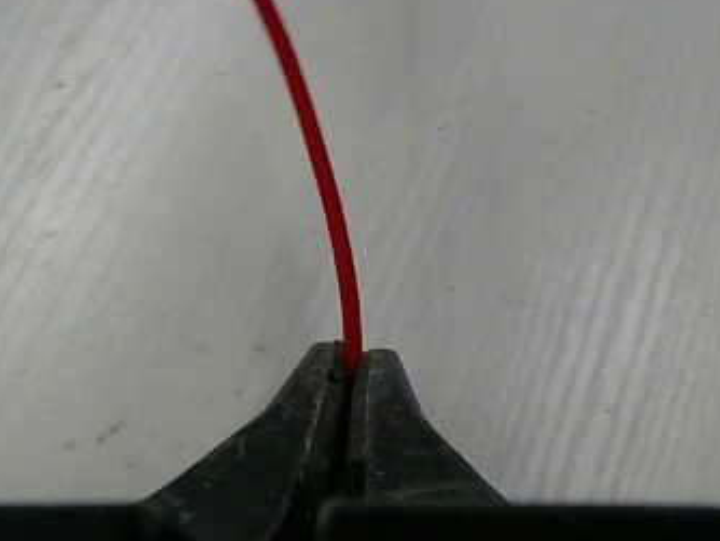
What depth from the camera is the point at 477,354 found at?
0.560 ft

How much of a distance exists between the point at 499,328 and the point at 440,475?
0.283 ft

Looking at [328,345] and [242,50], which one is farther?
[242,50]

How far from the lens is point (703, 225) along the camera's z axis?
0.578 feet

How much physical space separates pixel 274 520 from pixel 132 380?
0.335 ft

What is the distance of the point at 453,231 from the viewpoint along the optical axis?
17.6 cm

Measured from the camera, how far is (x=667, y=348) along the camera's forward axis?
17.1 centimetres

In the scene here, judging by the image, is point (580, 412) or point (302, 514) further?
point (580, 412)

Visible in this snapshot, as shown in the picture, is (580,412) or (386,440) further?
(580,412)

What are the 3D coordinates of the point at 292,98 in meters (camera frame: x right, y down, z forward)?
(-0.015, -0.037, 0.183)

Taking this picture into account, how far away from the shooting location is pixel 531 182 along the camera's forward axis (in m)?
0.179

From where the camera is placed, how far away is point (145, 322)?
0.173 meters

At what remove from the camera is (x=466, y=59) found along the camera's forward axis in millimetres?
185

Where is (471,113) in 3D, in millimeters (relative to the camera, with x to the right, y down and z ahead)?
(24, -34, 182)

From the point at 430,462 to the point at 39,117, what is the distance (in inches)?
5.11

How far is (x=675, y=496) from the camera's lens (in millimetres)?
164

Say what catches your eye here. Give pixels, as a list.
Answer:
- thin red cable [283, 48]

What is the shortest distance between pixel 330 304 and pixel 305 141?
0.036m
